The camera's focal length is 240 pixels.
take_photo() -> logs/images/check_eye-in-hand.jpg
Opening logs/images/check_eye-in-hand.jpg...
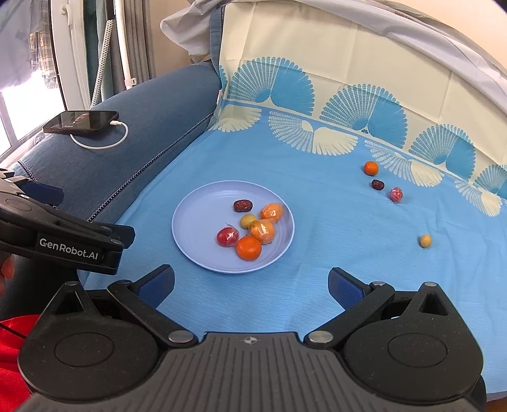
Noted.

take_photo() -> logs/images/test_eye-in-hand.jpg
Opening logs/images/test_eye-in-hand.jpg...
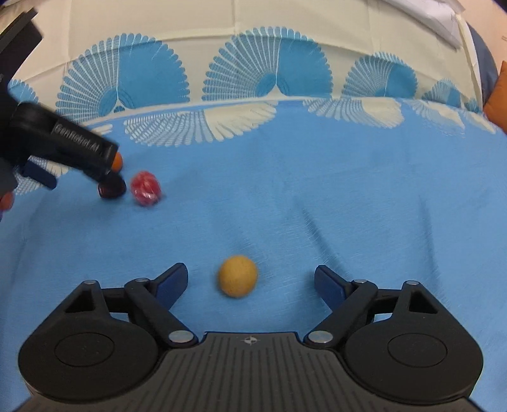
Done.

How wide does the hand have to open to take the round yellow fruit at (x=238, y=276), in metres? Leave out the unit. 0.026
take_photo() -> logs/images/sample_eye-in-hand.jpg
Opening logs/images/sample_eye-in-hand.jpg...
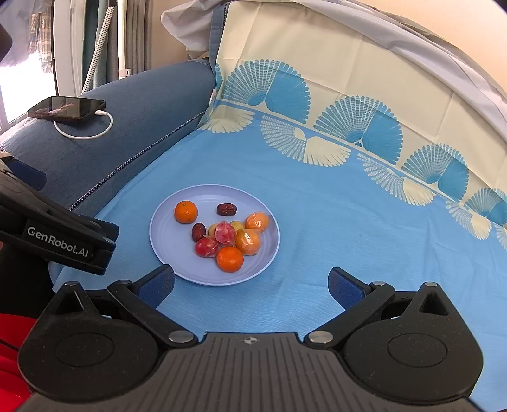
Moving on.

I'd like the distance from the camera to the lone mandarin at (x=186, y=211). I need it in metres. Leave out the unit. 0.372
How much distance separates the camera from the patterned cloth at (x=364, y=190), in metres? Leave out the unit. 0.541
